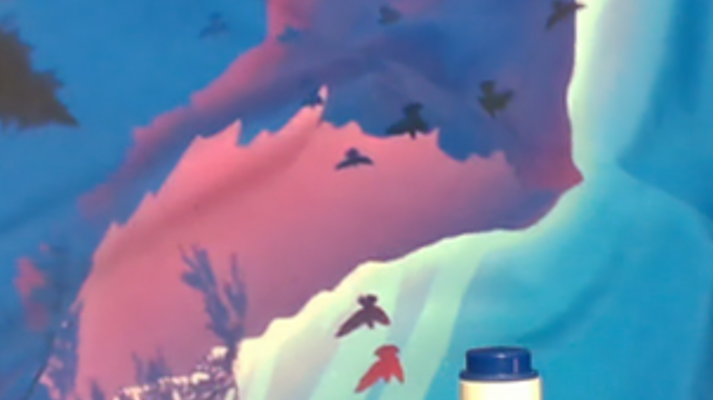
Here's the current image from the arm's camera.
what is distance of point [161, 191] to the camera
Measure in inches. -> 14.4
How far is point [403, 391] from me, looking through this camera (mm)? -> 366
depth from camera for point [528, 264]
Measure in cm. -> 39.2
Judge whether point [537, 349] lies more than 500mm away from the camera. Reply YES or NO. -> NO
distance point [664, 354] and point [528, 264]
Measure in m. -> 0.061
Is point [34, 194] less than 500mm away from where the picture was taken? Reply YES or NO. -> YES
